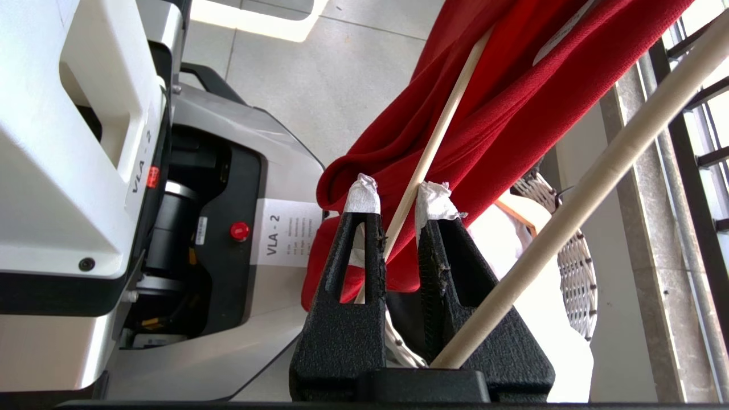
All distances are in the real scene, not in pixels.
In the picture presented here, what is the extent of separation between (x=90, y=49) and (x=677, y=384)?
0.888 meters

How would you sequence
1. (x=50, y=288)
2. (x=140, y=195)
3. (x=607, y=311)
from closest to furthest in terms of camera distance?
(x=50, y=288) < (x=140, y=195) < (x=607, y=311)

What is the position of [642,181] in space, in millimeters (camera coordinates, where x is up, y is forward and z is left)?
(50, 745, -556)

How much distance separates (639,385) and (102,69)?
916mm

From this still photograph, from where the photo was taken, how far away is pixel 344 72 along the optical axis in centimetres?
99.6

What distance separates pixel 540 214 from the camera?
0.576 meters

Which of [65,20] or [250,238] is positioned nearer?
[65,20]

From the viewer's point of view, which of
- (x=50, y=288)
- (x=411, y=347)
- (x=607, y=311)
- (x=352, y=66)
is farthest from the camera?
(x=352, y=66)

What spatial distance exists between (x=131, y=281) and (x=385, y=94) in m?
0.826

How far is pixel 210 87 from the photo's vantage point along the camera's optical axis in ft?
2.083

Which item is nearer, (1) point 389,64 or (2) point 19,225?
(2) point 19,225

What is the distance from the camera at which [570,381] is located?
1.543ft

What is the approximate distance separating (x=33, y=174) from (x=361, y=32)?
40.54 inches

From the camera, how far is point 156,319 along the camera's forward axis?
0.570m

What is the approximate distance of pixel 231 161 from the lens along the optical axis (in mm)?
581

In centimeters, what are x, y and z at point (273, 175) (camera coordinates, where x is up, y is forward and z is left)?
(5.0, 58.3, 14.8)

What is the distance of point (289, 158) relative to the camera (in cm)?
59.9

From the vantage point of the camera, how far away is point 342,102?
96.2 centimetres

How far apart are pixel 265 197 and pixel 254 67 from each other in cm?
49.4

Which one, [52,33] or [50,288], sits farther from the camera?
[50,288]

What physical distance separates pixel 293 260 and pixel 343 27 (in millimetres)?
776

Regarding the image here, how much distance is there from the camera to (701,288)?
681 mm

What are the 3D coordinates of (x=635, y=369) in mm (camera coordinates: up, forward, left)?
(-308, 695, -505)
